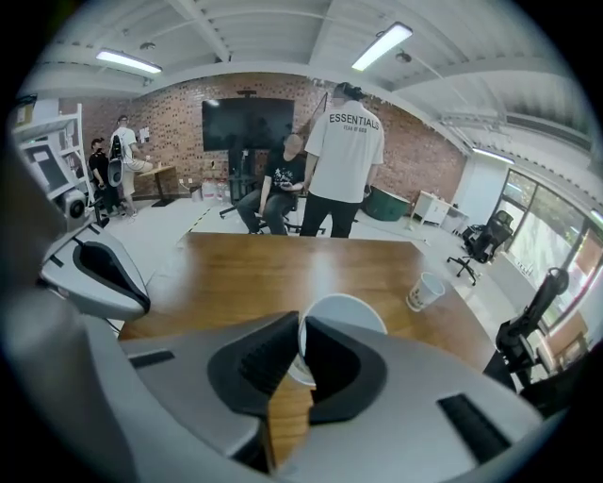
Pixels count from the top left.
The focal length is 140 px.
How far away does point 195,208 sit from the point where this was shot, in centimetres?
225.3 centimetres
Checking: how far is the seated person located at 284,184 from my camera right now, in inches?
57.7 inches
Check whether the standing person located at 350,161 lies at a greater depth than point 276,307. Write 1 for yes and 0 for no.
1
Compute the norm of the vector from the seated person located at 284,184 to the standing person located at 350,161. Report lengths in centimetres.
79.5 centimetres
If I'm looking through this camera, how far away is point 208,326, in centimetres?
22.3 centimetres
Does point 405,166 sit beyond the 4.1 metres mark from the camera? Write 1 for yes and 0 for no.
0
